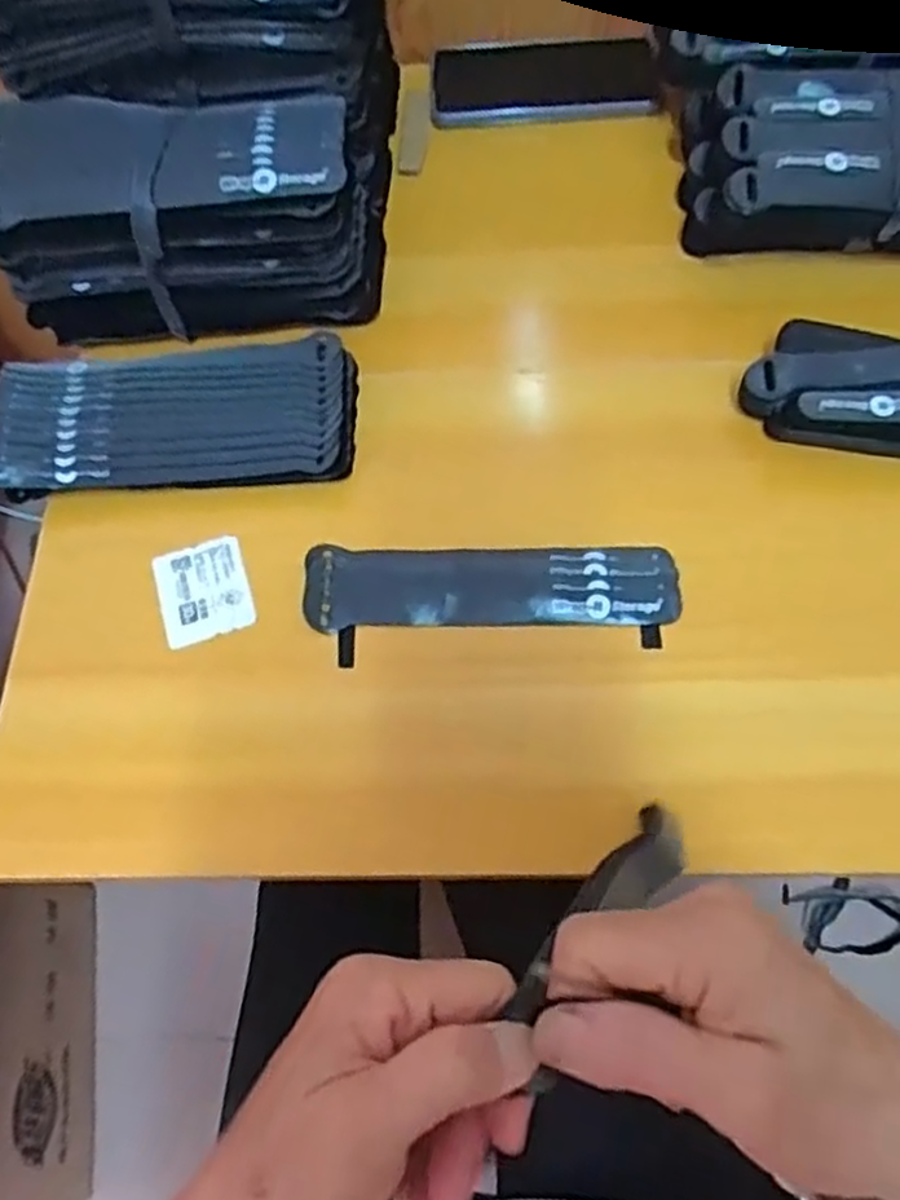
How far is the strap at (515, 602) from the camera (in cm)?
47.6
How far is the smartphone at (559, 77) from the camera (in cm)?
65.0
